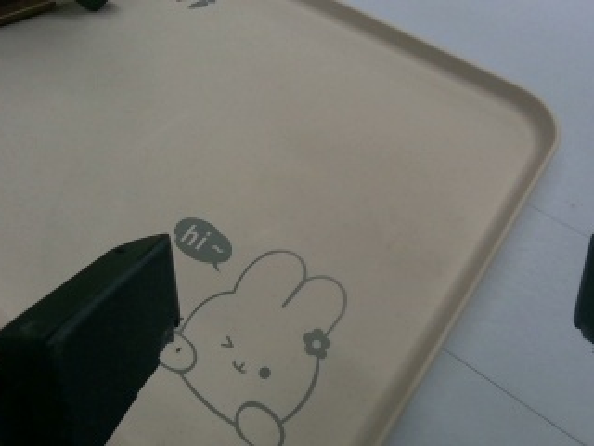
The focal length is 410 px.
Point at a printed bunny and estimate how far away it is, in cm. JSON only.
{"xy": [262, 359], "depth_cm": 16.9}
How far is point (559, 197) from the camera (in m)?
0.22
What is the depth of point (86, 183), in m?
0.21
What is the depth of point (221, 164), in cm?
21.7
